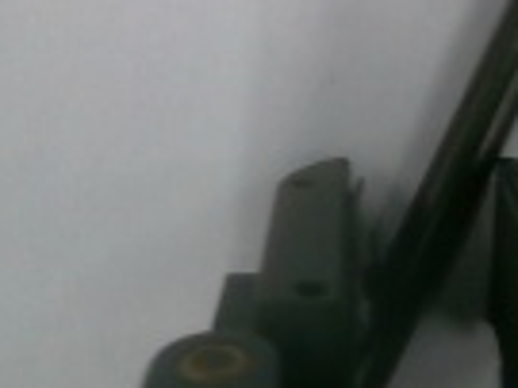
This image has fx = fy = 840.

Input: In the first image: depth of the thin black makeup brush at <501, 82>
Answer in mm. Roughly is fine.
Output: About 116 millimetres
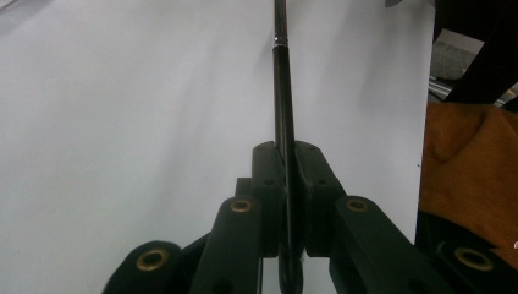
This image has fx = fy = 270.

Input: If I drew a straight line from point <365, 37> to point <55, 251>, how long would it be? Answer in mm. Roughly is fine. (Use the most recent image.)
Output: About 301 millimetres
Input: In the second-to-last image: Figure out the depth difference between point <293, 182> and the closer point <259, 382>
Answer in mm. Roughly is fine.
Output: About 31 millimetres
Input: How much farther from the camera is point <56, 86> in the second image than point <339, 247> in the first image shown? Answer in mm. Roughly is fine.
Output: 102 millimetres
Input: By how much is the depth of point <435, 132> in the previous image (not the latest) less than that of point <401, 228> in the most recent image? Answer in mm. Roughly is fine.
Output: 57 millimetres
